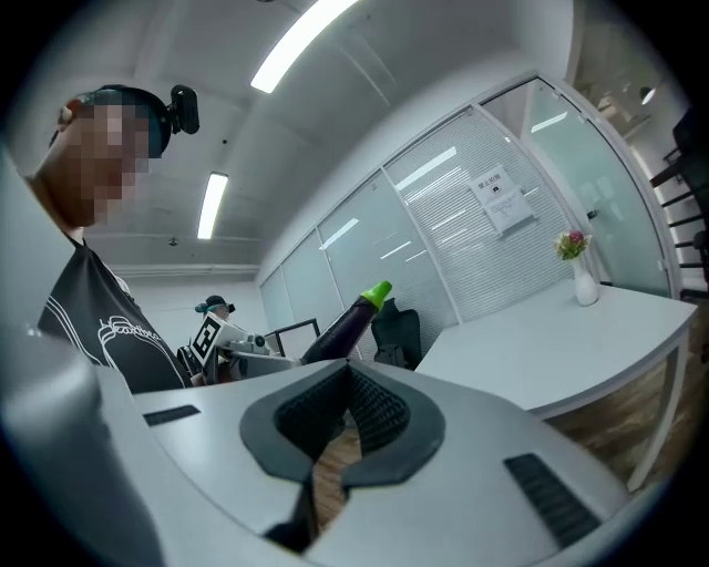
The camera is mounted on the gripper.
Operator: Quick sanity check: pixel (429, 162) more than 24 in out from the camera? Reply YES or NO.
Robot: YES
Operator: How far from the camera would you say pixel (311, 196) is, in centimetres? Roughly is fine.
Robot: 231 cm
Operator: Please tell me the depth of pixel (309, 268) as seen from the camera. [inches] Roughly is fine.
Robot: 94 in
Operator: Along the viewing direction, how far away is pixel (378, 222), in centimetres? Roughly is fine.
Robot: 166 cm
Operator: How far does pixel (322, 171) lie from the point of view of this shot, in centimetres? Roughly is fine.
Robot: 216 cm
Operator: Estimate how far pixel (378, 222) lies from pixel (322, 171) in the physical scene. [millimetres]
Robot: 1300 mm
